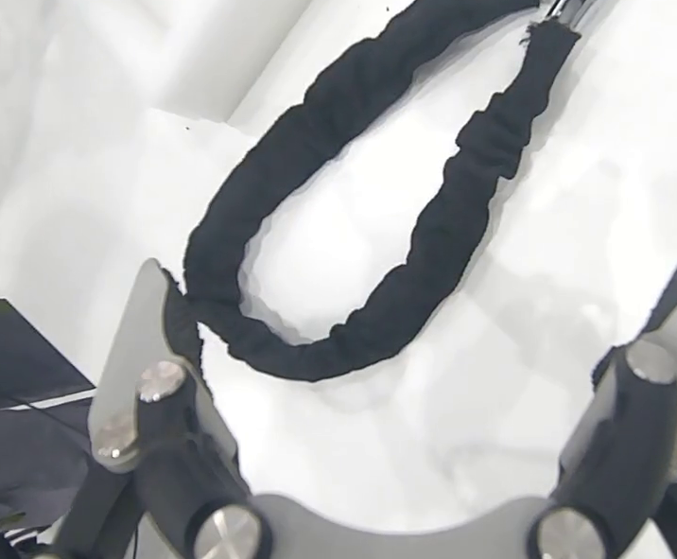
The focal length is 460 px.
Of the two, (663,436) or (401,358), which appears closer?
(663,436)

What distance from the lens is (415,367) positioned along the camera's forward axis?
241 mm

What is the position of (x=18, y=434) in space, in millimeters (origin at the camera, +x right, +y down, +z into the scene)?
(-512, 248, 796)

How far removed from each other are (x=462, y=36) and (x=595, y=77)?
0.206 ft

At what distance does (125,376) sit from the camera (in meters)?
0.096

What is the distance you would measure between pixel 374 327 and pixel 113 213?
208 mm

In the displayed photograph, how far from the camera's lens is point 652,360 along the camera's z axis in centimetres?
7.1

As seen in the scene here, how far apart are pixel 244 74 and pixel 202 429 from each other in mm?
218

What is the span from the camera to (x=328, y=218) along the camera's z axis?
252 millimetres

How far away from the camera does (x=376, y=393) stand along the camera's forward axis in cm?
25.4

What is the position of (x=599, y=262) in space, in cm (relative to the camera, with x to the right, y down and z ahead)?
(11.8, -0.7, 19.1)

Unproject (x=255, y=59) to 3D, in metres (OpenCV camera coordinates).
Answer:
(-0.046, -0.121, 0.247)

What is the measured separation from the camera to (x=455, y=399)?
23.3cm

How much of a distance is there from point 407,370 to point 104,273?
229mm

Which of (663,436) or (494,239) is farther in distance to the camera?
(494,239)

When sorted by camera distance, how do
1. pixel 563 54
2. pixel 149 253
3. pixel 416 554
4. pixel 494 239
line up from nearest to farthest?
pixel 416 554 → pixel 563 54 → pixel 494 239 → pixel 149 253

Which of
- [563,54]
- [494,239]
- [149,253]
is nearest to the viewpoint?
[563,54]

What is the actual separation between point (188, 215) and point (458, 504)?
231 millimetres

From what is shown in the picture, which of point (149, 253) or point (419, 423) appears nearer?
point (419, 423)

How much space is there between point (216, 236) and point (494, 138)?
0.157 meters

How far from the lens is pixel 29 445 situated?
80.6 centimetres

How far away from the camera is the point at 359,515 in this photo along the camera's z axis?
0.270m

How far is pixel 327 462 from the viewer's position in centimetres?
27.6
